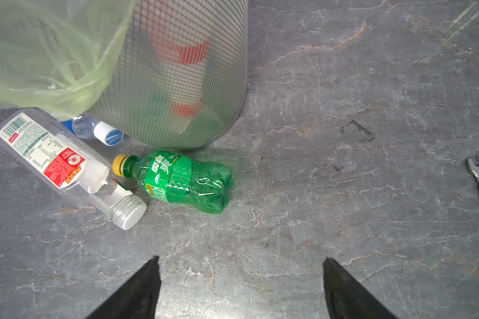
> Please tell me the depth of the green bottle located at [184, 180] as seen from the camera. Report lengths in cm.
22.6cm.
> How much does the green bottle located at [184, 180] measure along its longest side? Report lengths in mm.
163mm.
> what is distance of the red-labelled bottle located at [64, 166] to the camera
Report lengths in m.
0.237m.
